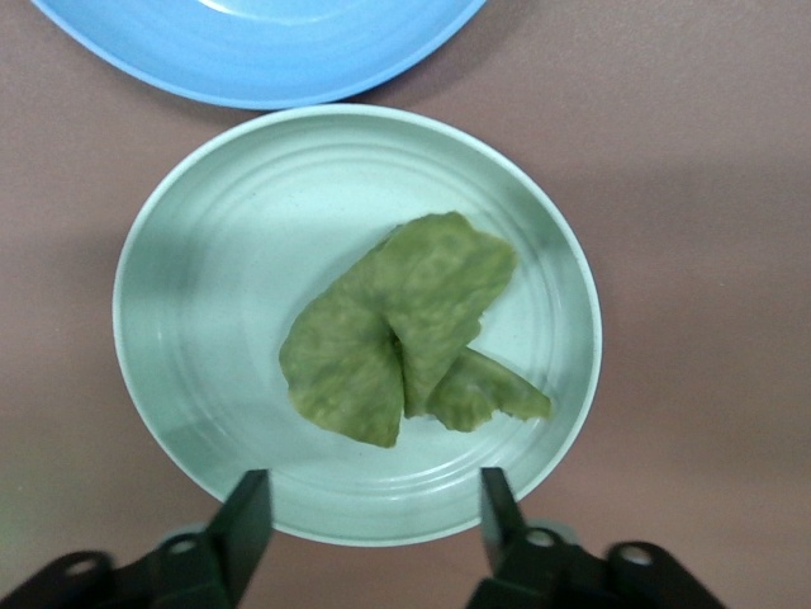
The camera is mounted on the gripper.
Sighting down the gripper, is the pale mint green plate at 190,319 within 2 in of that line?
1. No 2. Yes
1
Which way is the green lettuce at 406,330 from the gripper, left or right?
1. left 2. right
2
According to the camera on the gripper, do we move up or down to point at the green lettuce at 406,330?
1. down 2. up
2
In the direction the gripper is pointing, how far off is the pale mint green plate at 190,319?
1. 4.1 in 2. 2.4 in 3. 7.0 in
2
